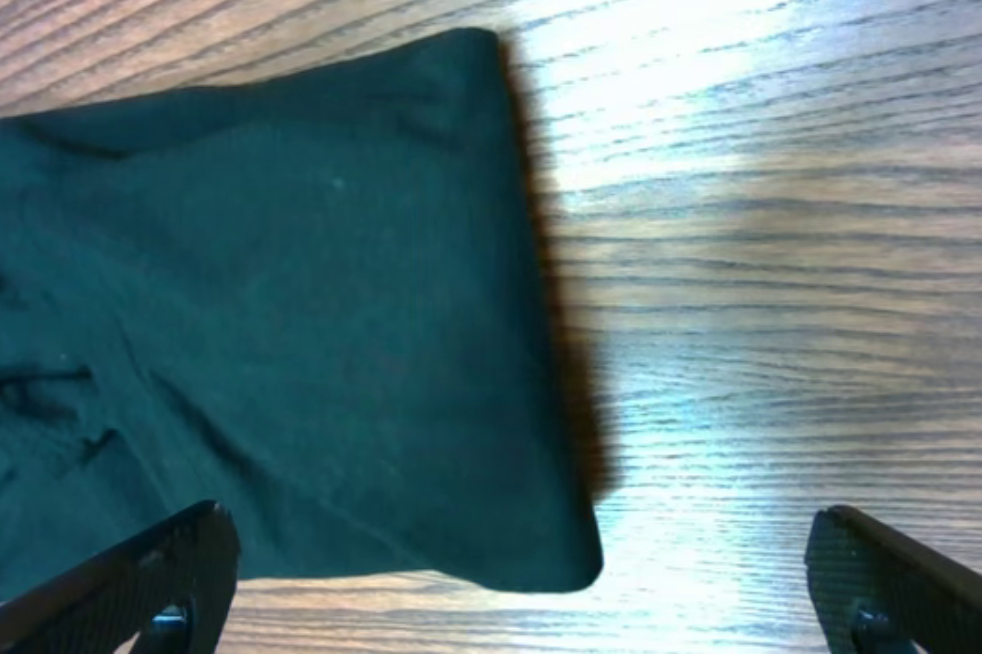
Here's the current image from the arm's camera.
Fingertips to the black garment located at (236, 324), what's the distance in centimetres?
16.5 centimeters
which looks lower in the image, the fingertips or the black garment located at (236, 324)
the fingertips
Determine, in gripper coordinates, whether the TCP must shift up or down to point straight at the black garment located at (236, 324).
down
